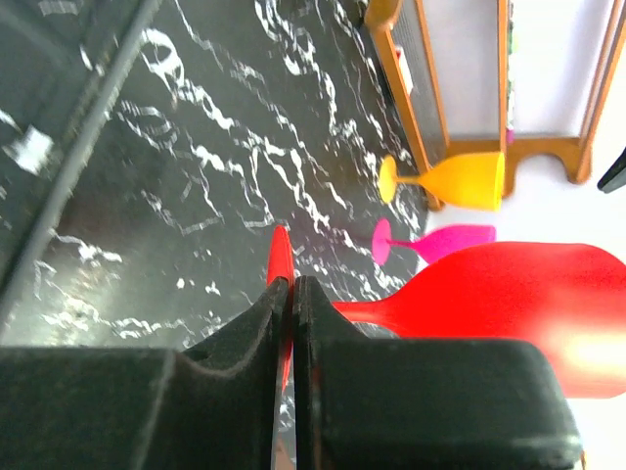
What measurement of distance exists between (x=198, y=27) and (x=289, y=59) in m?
0.114

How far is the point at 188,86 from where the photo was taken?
0.270 metres

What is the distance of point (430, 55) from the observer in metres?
0.693

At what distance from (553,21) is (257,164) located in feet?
1.820

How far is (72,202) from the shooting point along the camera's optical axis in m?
0.212

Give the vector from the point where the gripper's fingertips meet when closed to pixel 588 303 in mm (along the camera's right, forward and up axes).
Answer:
(127, 16, -11)

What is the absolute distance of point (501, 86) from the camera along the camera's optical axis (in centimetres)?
55.3

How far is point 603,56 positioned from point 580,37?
49 mm

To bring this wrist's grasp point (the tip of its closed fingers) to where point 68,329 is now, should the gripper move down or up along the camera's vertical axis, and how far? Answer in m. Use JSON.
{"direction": "down", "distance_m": 0.035}

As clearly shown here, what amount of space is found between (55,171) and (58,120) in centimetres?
2.7

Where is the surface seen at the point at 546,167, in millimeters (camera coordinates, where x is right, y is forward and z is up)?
(494, 810, 150)

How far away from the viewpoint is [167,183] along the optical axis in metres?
0.264

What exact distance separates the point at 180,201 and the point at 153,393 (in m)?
0.257

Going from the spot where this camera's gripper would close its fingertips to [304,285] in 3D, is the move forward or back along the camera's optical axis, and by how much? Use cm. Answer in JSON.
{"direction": "back", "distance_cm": 2.3}

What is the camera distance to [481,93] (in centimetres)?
74.2

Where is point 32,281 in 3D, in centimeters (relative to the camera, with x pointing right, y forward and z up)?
(-14.7, 19.9, -2.2)

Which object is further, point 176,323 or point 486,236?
point 486,236

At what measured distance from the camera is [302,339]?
9.0 cm

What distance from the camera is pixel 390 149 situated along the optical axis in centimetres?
61.7

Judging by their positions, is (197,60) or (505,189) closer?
(197,60)

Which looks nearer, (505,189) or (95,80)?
(95,80)

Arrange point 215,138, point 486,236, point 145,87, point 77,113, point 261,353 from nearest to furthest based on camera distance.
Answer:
point 261,353
point 77,113
point 145,87
point 215,138
point 486,236

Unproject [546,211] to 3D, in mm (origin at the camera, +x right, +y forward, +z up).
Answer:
(476, 781, 54)

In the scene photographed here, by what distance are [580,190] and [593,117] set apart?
0.628ft

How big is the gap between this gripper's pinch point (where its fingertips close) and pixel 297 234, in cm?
26.3

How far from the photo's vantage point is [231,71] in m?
0.304

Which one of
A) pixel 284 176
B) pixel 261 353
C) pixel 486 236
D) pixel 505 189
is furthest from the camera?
pixel 505 189
